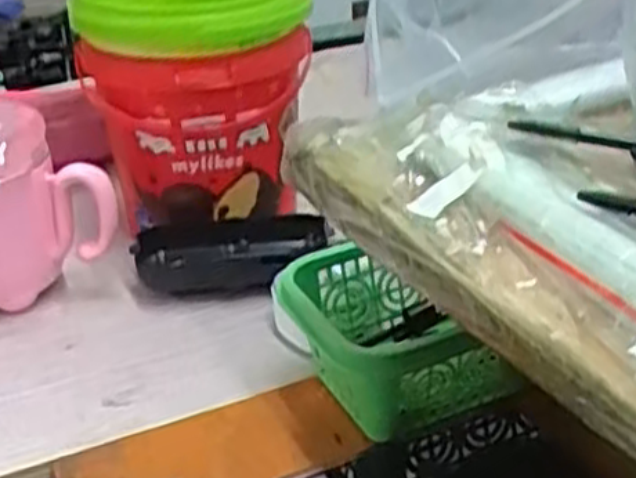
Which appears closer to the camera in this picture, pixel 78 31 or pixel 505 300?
pixel 505 300

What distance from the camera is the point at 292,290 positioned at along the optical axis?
1.371 feet

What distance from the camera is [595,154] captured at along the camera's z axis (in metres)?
0.31

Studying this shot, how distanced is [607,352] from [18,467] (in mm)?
282

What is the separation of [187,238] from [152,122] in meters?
0.07

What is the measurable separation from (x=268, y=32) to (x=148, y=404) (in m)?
0.21

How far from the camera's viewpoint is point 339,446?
0.41 m

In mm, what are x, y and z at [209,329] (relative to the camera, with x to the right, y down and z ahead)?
(-57, 48, 503)

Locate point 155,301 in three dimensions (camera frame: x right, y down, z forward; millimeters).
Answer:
(-90, 35, 526)

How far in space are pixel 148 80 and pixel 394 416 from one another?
0.23 metres

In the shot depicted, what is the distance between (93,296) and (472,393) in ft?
0.76

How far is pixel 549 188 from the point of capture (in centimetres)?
28.4

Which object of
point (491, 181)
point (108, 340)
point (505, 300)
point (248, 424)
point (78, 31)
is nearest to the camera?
point (505, 300)

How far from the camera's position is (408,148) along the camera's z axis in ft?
1.07

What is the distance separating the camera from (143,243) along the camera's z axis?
53.9cm

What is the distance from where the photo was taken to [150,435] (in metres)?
0.43

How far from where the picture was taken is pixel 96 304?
0.53 m

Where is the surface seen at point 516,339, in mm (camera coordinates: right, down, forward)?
(53, 27, 252)

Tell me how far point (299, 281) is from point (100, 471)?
118 millimetres

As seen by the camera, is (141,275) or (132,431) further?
(141,275)

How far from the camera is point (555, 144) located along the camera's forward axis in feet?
1.03

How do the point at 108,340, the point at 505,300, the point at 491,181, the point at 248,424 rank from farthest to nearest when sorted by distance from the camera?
the point at 108,340 > the point at 248,424 > the point at 491,181 > the point at 505,300

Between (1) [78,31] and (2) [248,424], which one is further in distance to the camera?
(1) [78,31]
